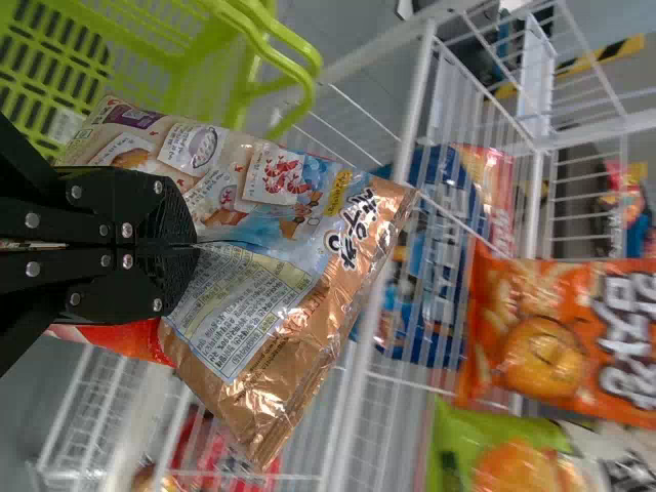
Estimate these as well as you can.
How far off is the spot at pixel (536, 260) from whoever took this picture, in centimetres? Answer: 38.5 centimetres
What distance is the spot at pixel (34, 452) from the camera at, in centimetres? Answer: 91.4 centimetres
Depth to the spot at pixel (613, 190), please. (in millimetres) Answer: 1242 millimetres
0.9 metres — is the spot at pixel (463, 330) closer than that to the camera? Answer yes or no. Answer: yes
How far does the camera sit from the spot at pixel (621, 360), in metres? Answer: 0.331 metres
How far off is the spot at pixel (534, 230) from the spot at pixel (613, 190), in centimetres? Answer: 97.2 centimetres
